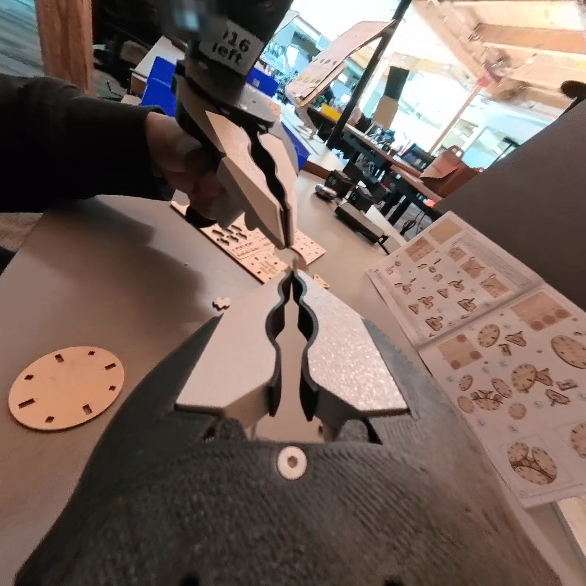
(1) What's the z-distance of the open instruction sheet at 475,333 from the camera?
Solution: 12.7in.
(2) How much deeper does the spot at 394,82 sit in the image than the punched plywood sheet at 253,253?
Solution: 76.0in.
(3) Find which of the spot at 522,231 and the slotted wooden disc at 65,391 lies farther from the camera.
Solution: The spot at 522,231.
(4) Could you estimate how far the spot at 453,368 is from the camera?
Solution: 12.7in.
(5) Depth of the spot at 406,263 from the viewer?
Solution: 16.9in.
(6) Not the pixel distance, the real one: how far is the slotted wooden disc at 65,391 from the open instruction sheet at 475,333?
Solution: 16.3in.
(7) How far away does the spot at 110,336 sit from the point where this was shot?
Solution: 7.3in.
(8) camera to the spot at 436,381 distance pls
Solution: 12.8in.
